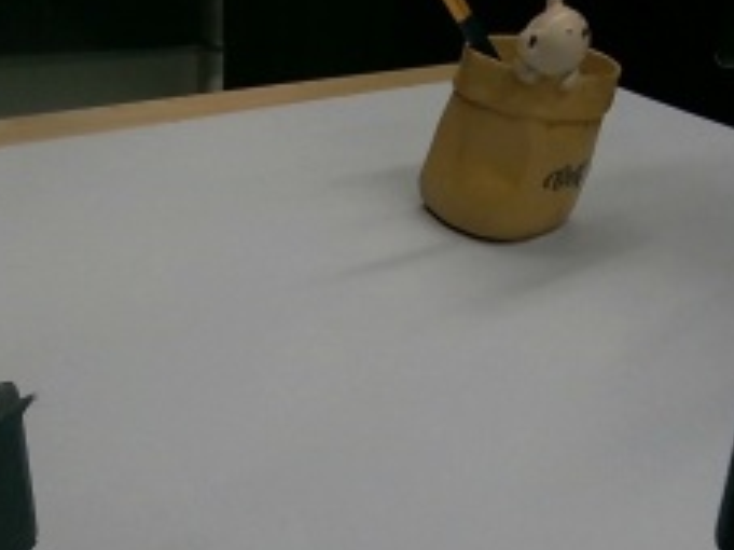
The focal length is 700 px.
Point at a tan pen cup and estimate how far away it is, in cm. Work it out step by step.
Location: (515, 140)
Opposite edges: (446, 114), (590, 162)
Span in the image = √((590 - 446)² + (162 - 114)²) = 152 px
Physical span ≈ 7.1 cm
Depth = focal length × physical span / span in the image = 700 × 7.1 / 152 = 32.7 cm
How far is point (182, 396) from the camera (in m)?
0.232
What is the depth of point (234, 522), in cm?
19.3
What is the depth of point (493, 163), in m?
0.318
